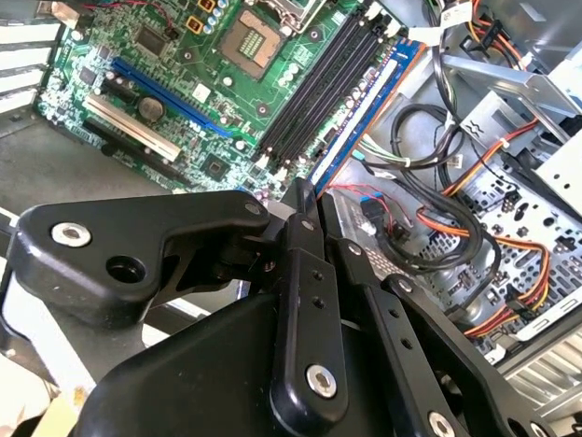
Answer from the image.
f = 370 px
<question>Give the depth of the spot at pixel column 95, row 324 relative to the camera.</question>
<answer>0.069m.</answer>
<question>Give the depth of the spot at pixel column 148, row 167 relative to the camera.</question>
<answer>0.354m.</answer>
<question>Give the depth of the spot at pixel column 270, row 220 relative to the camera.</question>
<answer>0.117m.</answer>
